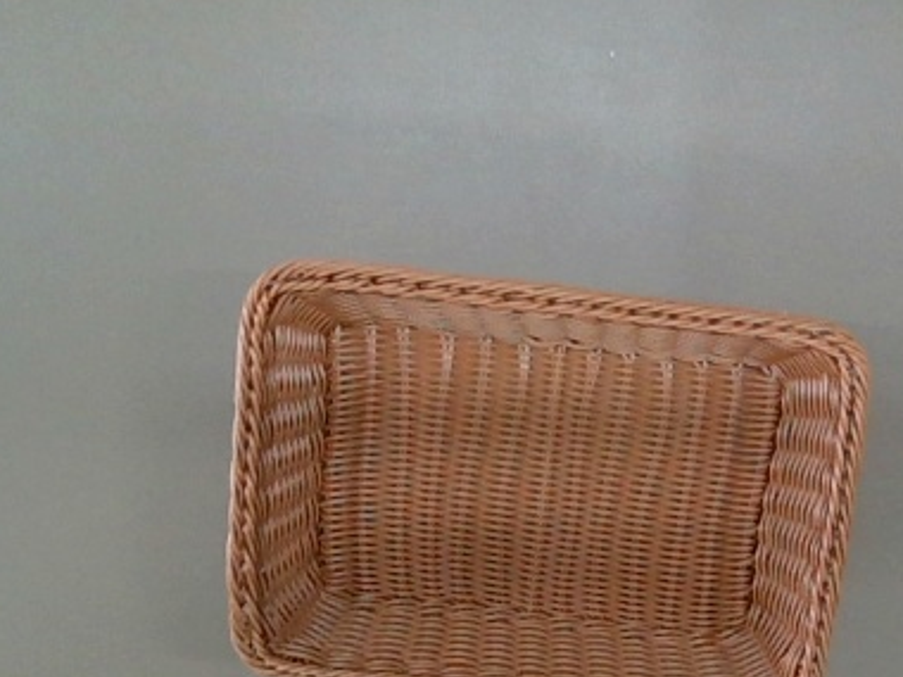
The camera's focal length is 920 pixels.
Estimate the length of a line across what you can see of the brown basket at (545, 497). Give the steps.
Real span: about 34.3 cm
Edges: (236, 464), (846, 530)
Span in the image = sqrt((846 - 236)^2 + (530 - 464)^2) = 614 px
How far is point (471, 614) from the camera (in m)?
0.58
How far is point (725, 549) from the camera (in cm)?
57.8
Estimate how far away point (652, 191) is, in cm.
54.5
